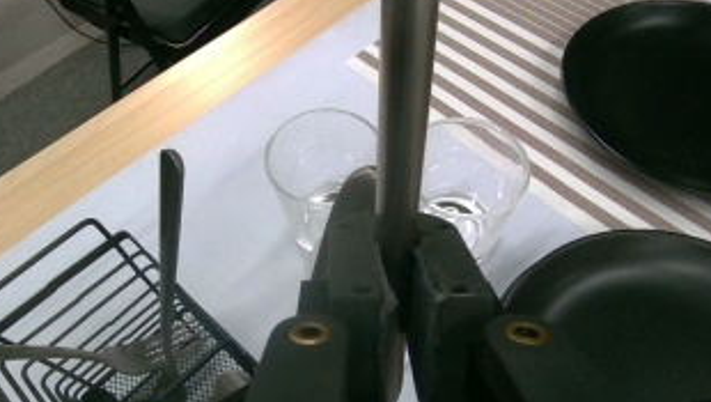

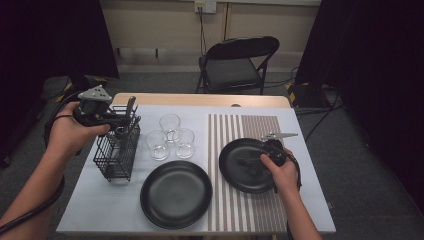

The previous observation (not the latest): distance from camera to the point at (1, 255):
0.365 meters.
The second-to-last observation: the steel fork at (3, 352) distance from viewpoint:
0.204 meters.
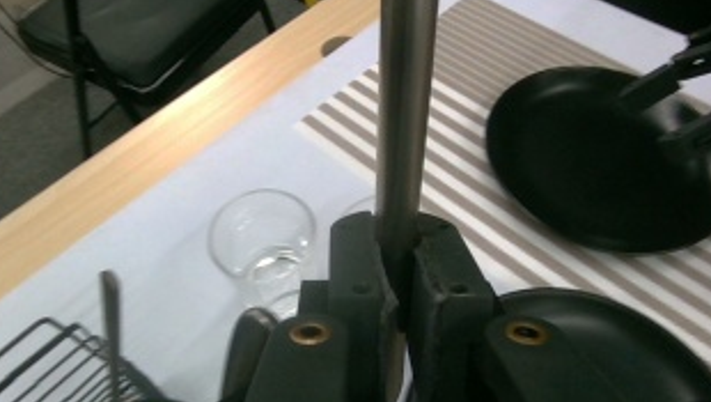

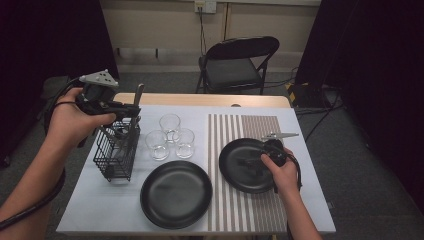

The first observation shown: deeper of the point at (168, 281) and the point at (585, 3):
The point at (585, 3).
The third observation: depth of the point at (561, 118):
0.489 meters.
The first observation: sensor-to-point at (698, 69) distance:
0.433 meters.
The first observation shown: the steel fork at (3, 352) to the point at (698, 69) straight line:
0.528 meters.
